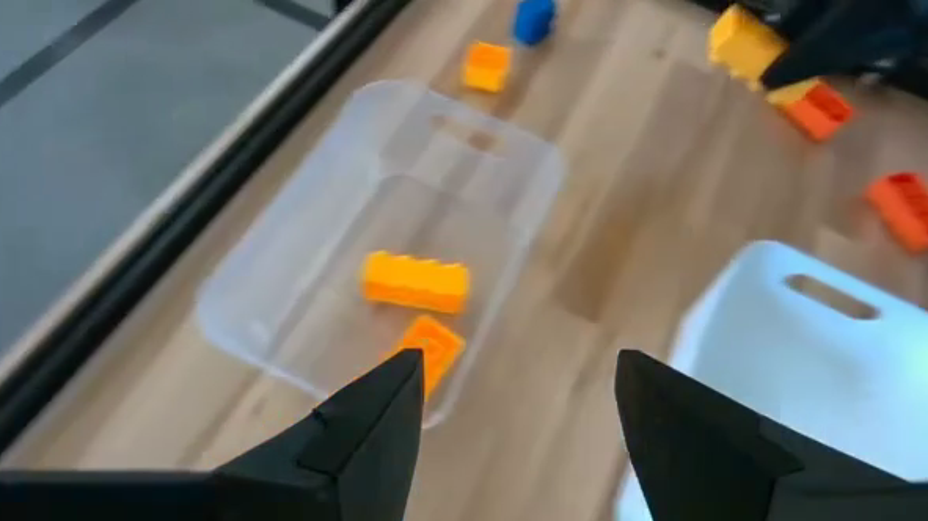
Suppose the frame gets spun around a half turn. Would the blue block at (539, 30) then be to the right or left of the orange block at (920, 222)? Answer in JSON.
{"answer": "right"}
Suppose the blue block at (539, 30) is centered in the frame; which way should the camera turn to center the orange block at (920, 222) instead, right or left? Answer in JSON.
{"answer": "right"}
